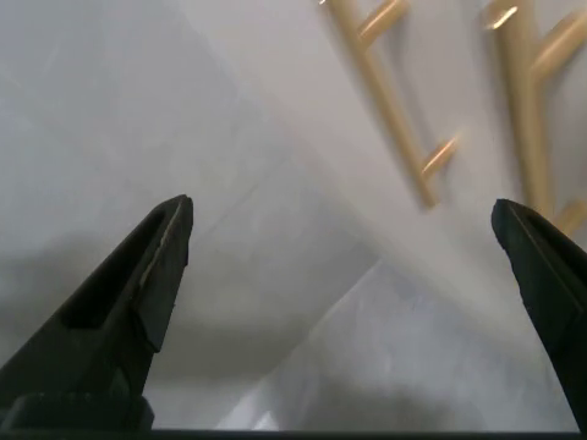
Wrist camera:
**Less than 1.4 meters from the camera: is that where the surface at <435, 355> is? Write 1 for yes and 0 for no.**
1

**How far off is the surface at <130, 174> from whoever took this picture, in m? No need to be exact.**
0.54 meters.

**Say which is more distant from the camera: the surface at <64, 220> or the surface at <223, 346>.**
The surface at <223, 346>.

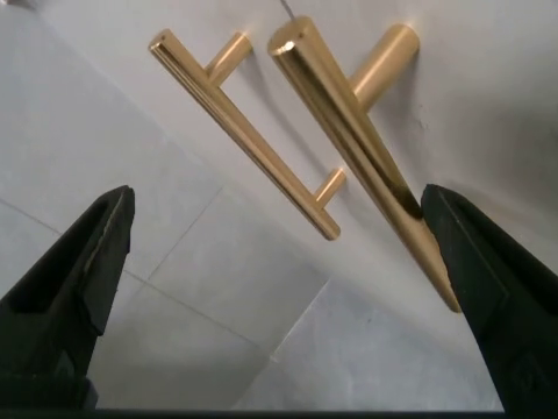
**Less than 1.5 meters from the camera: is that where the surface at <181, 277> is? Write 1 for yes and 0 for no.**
1

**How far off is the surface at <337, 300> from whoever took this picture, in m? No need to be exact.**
0.87 meters.

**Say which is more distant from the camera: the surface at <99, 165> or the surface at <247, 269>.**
The surface at <247, 269>.

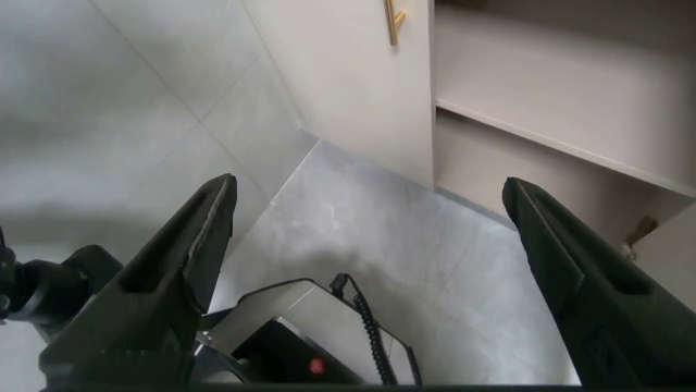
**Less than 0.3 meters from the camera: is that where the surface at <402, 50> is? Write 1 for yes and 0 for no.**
0

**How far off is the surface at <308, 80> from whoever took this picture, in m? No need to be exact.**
0.74 meters.

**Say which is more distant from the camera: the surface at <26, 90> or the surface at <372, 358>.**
The surface at <372, 358>.

